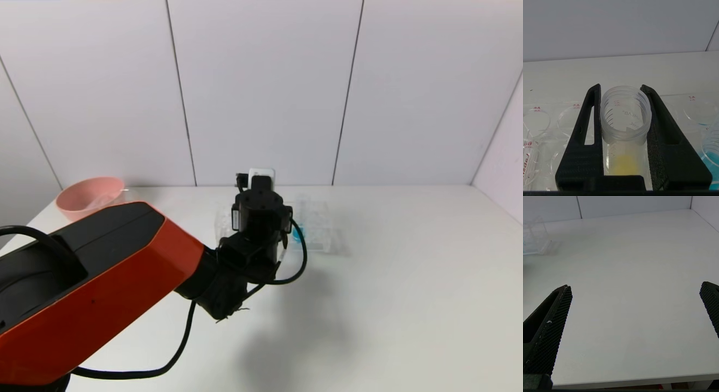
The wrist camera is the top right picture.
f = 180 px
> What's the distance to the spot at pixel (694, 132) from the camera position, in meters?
about 0.23 m
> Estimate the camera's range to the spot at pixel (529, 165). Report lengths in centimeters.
about 19 cm
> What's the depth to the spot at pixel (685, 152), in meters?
about 0.08 m
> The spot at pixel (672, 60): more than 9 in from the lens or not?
yes
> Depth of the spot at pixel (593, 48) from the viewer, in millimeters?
about 324 mm
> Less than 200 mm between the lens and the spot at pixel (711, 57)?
no
